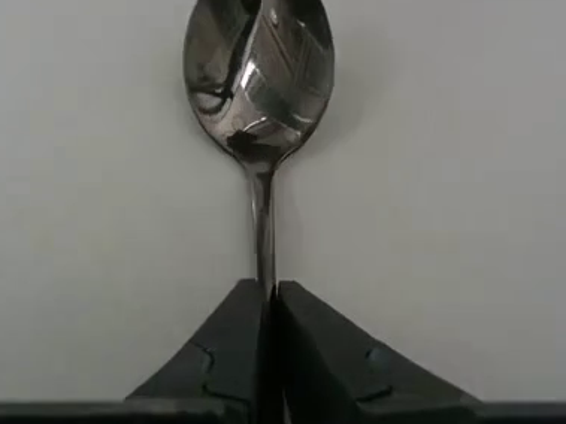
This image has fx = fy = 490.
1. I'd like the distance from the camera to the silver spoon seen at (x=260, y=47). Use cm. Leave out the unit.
11.4
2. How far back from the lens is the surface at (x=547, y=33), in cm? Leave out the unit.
15.5
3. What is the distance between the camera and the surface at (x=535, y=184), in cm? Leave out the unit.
13.3
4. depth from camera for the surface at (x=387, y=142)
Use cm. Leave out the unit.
13.1
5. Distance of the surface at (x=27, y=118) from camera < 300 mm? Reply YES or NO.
YES.
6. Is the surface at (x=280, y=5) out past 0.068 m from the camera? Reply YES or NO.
YES.
